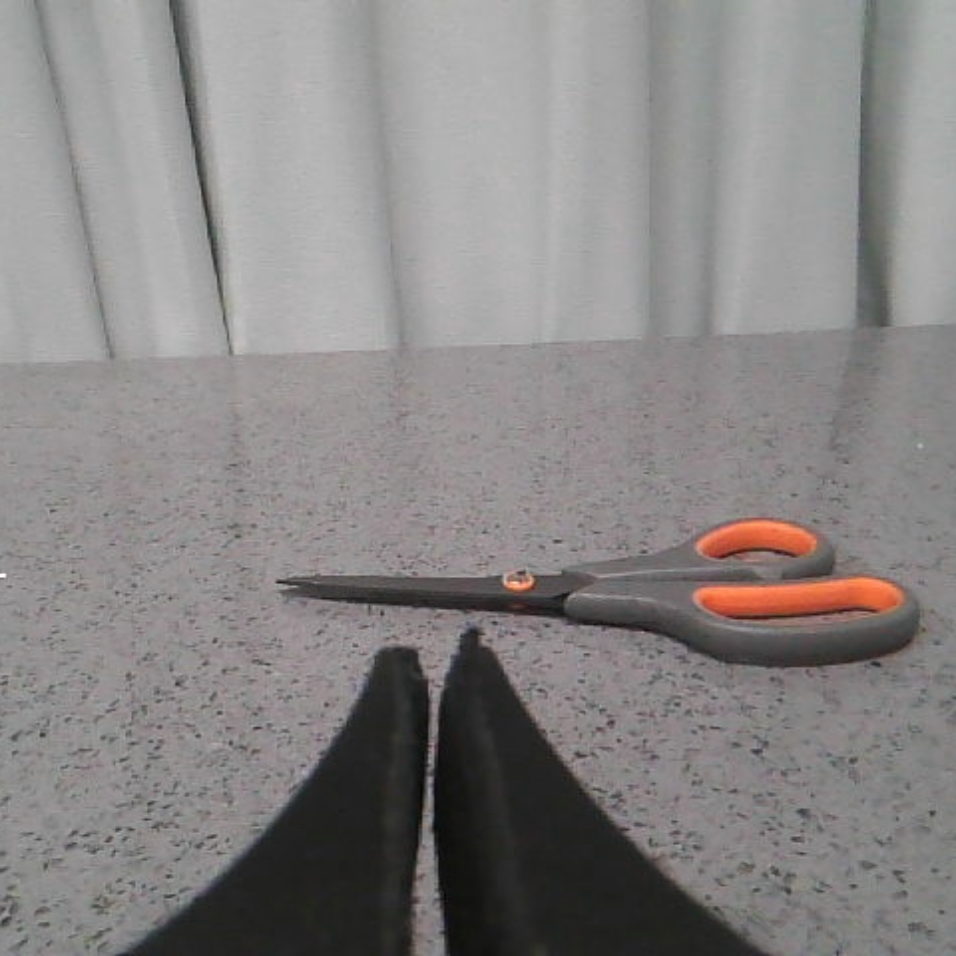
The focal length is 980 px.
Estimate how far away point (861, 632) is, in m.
0.290
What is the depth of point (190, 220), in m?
0.567
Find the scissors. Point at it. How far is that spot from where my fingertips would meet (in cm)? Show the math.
Where the fingertips would meet: at (432, 717), depth ≈ 11.6 cm
Scissors: at (634, 592), depth ≈ 30.9 cm
Ahead = object depth − fingertip depth = 30.9 − 11.6 = 19.3 cm
Right of the fingertips ≈ 6.3 cm
Down from the fingertips ≈ 1.5 cm
Straight-line distance = √(ahead² + right² + down²) = √(19.3² + 6.3² + 1.5²) = 20.4 cm
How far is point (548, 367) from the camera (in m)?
0.563
